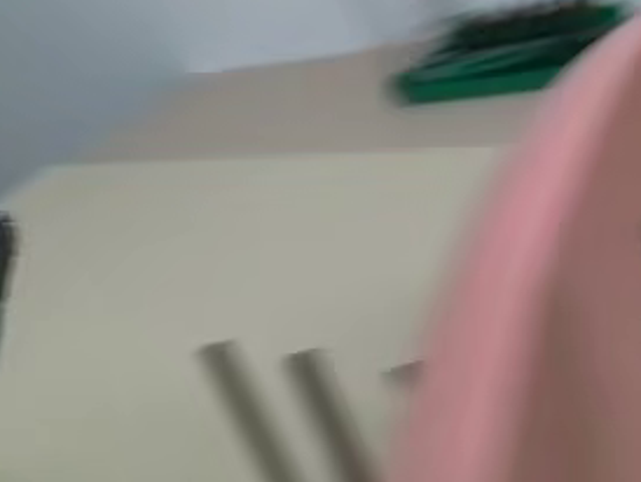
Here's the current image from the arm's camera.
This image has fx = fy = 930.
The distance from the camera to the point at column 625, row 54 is 12.0cm.
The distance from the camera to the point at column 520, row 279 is 10.4cm.
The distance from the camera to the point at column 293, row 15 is 85.1cm.
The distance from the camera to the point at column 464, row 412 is 9.7cm.
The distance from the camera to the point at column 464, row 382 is 9.9cm.
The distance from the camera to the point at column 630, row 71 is 12.0cm.
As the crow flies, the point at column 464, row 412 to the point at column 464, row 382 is 0.3cm.
